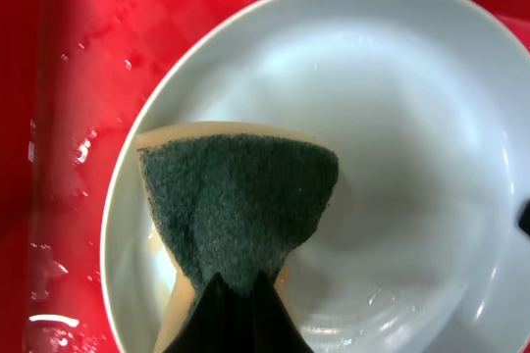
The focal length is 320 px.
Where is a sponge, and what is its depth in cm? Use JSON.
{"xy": [239, 177], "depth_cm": 8.2}
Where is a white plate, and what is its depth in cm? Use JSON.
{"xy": [403, 78], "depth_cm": 12.6}
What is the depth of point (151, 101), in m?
0.106
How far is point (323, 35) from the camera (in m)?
0.115
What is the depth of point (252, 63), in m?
0.112
